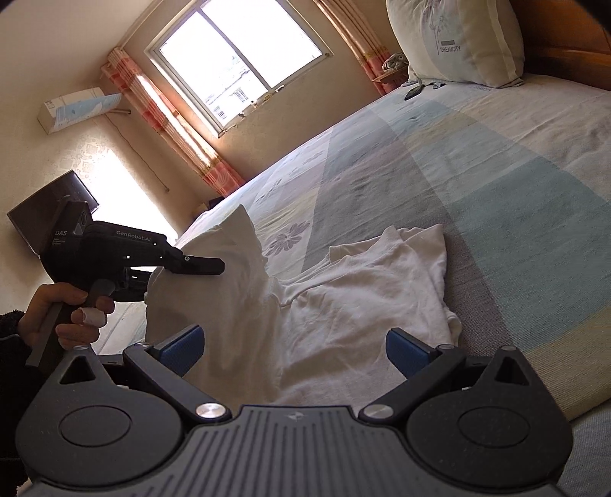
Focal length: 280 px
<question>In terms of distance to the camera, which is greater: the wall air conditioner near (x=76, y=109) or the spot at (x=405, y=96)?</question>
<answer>the wall air conditioner near (x=76, y=109)</answer>
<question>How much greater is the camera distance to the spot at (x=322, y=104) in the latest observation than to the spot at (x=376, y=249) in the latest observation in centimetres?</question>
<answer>193.9 centimeters</answer>
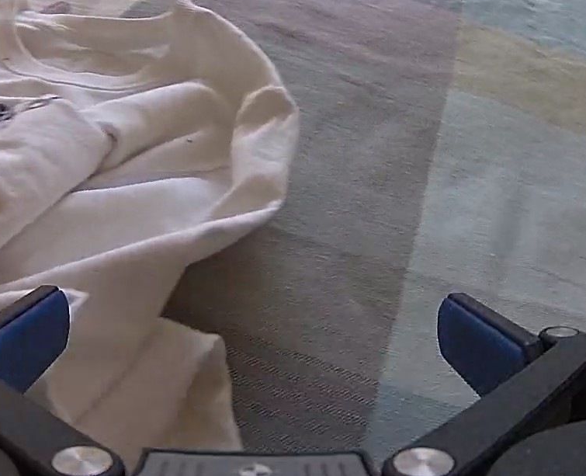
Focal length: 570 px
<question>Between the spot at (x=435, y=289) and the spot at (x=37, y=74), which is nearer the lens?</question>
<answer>the spot at (x=435, y=289)</answer>
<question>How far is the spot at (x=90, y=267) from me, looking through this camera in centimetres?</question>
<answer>18.5 centimeters</answer>
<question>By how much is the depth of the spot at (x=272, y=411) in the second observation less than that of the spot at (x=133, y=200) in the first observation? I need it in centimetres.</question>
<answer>206.8 centimeters</answer>
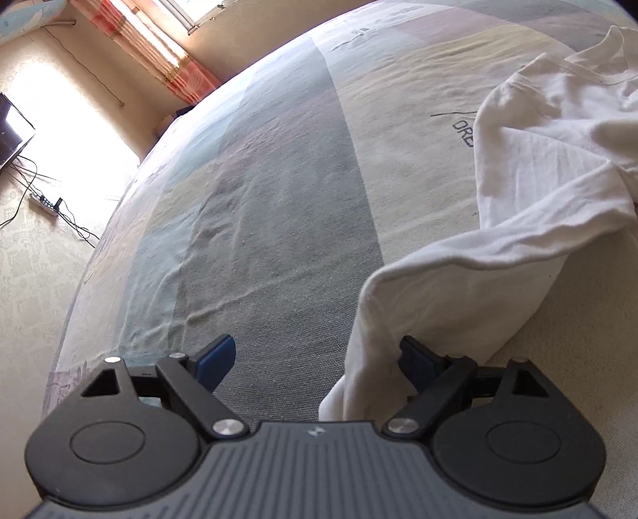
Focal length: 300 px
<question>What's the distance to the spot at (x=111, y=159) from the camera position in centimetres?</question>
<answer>153.6 centimeters</answer>
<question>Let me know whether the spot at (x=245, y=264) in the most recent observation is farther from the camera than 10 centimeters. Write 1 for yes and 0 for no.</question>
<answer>1</answer>
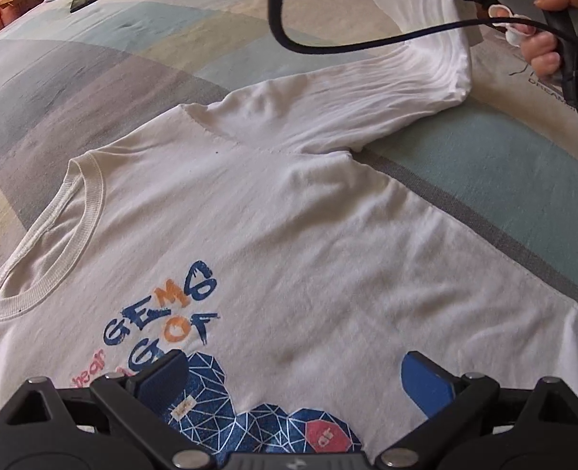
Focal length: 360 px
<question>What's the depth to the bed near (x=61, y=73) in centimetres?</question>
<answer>40.4 centimeters</answer>
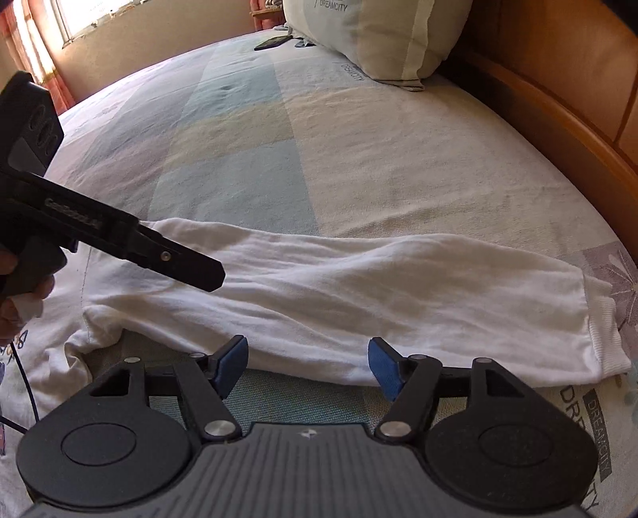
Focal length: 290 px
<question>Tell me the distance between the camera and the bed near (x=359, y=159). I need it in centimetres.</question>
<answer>28.3 centimeters</answer>
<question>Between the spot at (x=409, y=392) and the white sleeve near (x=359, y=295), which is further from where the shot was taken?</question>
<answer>the white sleeve near (x=359, y=295)</answer>
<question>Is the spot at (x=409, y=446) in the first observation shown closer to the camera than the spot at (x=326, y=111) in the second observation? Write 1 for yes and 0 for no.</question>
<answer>1</answer>
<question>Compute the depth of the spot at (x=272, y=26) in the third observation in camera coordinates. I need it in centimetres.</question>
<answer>163.8 centimeters</answer>
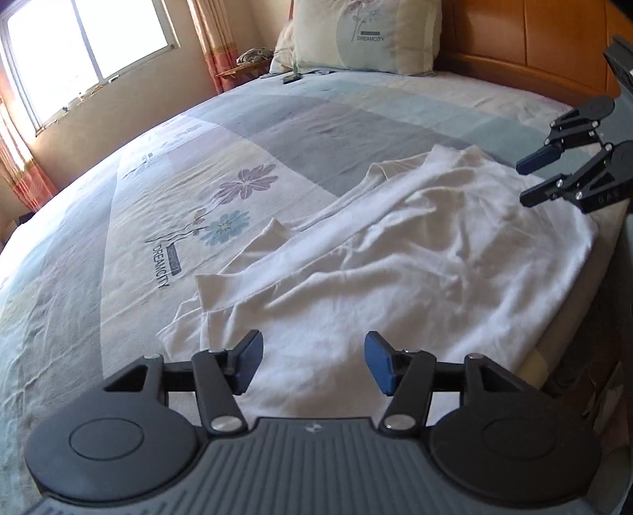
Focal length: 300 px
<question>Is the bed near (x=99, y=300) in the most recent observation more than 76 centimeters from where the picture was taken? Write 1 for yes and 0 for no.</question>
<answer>0</answer>
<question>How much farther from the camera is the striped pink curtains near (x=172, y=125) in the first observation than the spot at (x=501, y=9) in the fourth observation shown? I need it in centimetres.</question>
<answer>220.8 centimeters</answer>
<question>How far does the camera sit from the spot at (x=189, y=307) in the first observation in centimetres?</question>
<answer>25.9 centimeters</answer>
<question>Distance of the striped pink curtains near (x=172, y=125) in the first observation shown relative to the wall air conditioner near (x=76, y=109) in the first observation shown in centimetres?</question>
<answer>102.0 centimeters</answer>
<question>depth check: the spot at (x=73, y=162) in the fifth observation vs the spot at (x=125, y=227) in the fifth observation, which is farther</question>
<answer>the spot at (x=73, y=162) in the fifth observation</answer>
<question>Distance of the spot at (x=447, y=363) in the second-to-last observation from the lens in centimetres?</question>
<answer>15.4 centimeters</answer>
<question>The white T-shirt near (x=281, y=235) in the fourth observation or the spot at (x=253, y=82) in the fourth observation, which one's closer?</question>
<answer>the white T-shirt near (x=281, y=235) in the fourth observation</answer>
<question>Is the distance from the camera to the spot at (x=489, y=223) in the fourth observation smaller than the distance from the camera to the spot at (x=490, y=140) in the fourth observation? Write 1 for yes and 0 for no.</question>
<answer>1</answer>
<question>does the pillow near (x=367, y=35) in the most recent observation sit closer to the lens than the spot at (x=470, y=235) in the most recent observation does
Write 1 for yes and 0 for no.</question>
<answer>0</answer>
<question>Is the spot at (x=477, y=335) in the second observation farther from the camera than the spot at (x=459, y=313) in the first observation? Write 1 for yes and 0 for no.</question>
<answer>0</answer>
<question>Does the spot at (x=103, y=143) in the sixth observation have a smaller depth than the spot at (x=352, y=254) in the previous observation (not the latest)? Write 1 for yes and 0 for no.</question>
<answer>0</answer>
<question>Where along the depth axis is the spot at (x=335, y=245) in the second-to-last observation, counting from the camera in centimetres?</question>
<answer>22.1 centimeters</answer>
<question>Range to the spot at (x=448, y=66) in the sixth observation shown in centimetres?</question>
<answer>74.3 centimeters</answer>
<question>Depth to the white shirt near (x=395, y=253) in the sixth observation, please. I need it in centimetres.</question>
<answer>24.9 centimeters</answer>
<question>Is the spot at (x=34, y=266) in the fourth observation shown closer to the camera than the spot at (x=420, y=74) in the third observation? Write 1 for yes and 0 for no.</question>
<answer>1</answer>
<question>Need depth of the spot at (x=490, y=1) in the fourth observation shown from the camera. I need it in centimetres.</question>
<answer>22.8 centimeters</answer>
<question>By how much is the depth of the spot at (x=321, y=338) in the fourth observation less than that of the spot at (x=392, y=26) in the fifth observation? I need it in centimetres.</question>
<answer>11.5 centimeters</answer>
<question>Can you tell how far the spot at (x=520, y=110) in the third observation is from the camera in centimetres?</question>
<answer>18.5 centimeters</answer>
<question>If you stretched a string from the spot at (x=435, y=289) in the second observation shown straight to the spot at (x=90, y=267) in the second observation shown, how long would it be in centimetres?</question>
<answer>15.5 centimeters</answer>
